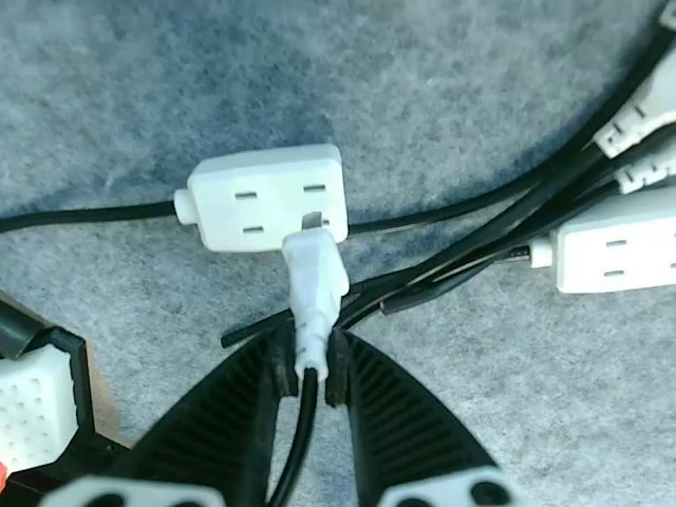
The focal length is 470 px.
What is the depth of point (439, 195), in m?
0.18
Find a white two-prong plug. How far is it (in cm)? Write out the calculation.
Location: (318, 278)
Endpoints: (311, 228), (327, 373)
Size in pixels = sqrt((327 - 311)**2 + (373 - 228)**2) = 146 px
Physical size ~ 4.1 cm
Depth = focal length * physical size / size in pixels = 470 * 4.1 / 146 = 13.2 cm
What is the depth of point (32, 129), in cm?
16.4
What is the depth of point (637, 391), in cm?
22.2
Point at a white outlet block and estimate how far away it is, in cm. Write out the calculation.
Location: (260, 195)
Endpoints: (175, 210), (343, 192)
Size in pixels = sqrt((343 - 175)**2 + (210 - 192)**2) = 169 px
Physical size ~ 5.8 cm
Depth = focal length * physical size / size in pixels = 470 * 5.8 / 169 = 16.1 cm
